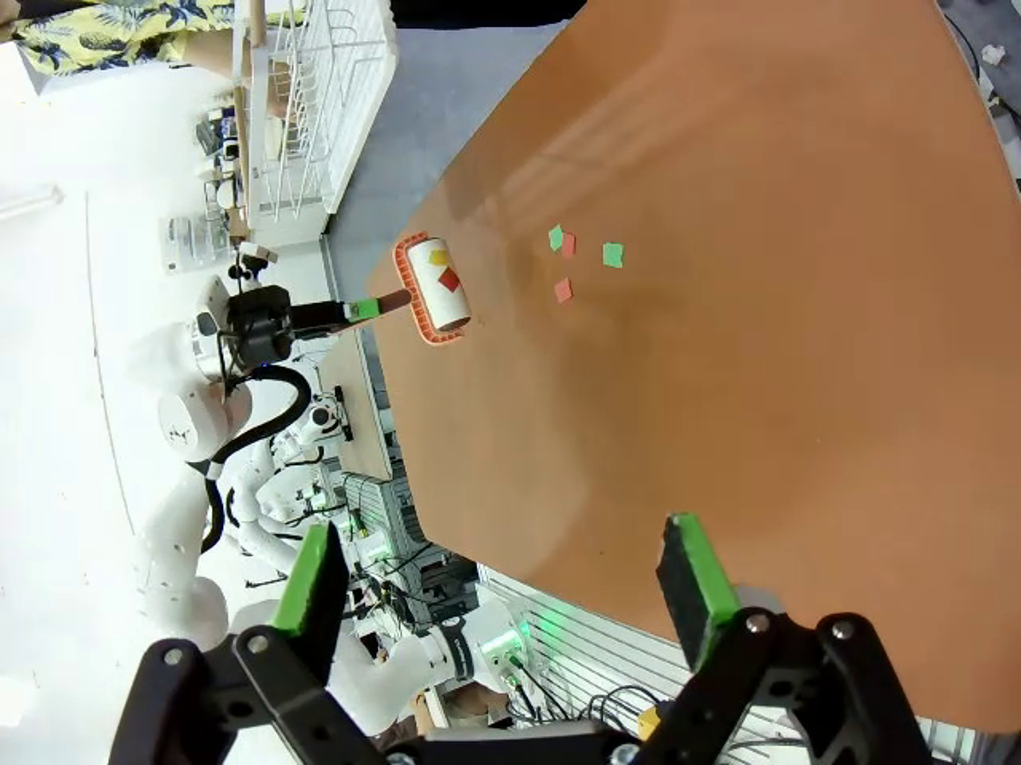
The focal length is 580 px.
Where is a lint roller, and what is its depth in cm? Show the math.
Pixel: (429, 289)
Edge pixels: (413, 234), (451, 339)
Size in the image = √((451 - 413)² + (339 - 234)²) = 112 px
Physical size ≈ 13.6 cm
Depth = focal length × physical size / size in the image = 580 × 13.6 / 112 = 70.4 cm
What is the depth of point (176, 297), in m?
4.527
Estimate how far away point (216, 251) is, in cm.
467.5
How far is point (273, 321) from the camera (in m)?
0.639
